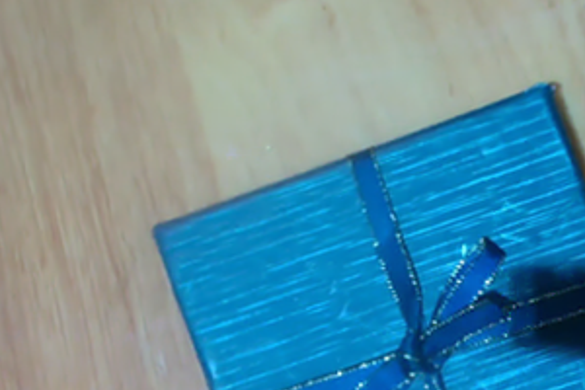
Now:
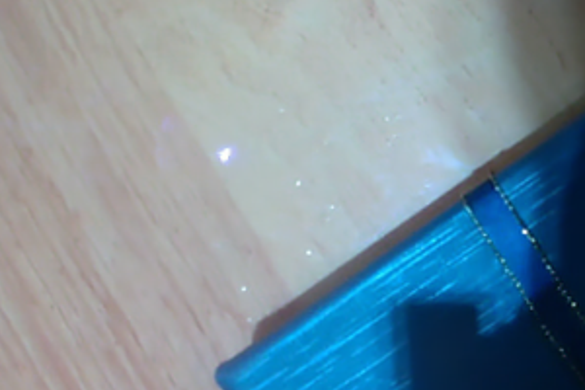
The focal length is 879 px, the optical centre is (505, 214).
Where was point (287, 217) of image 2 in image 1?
[235, 146]
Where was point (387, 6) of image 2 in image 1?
[342, 23]
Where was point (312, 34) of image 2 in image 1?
[287, 28]
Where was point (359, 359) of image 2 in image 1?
[251, 243]
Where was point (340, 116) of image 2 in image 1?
[290, 87]
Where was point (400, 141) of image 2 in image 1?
[326, 115]
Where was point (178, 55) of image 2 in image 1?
[193, 18]
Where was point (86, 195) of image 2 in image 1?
[103, 95]
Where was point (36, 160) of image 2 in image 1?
[76, 62]
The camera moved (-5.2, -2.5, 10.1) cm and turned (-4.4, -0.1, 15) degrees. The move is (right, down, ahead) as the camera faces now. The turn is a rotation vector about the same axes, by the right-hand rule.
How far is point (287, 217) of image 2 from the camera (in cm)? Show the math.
Match in image 1: (235, 146)
Lens distortion: small
Without the rotation = (235, 146) rotated by (4.4, 0.1, -15) degrees = (218, 151)
Disparity in x = 218 - 287 = -69 px
Pixels from centre = 218 - 505 = -287 px
Depth = (focal length * move right - pixels from centre * move ahead) / disparity = (879 * (-5.2) - (-287) * 10.1) / (-69) = (-4570.8 - (-2898.7)) / (-69) = -1672.1 / (-69) = 24.2 cm
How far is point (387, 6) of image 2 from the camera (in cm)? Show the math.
Match in image 1: (342, 23)
Lens distortion: small
Without the rotation = (342, 23) rotated by (4.4, 0.1, -15) degrees = (287, 2)
Disparity in x = 287 - 387 = -100 px
Pixels from centre = 287 - 505 = -218 px
Depth = (focal length * move right - pixels from centre * move ahead) / disparity = (879 * (-5.2) - (-218) * 10.1) / (-100) = (-4570.8 - (-2201.8)) / (-100) = -2369 / (-100) = 23.7 cm
